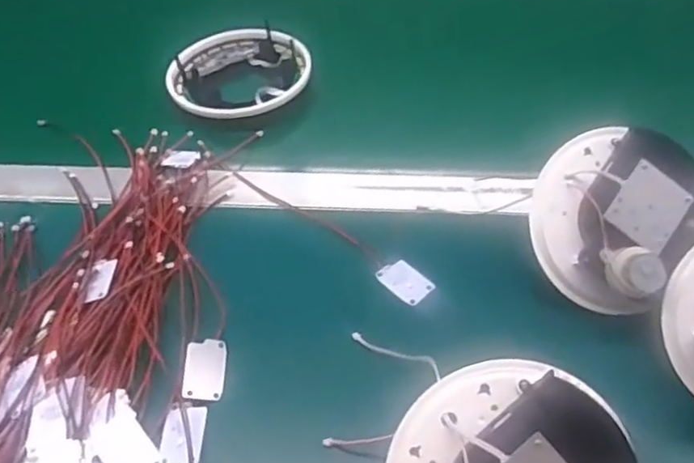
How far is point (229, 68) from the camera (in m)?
0.593
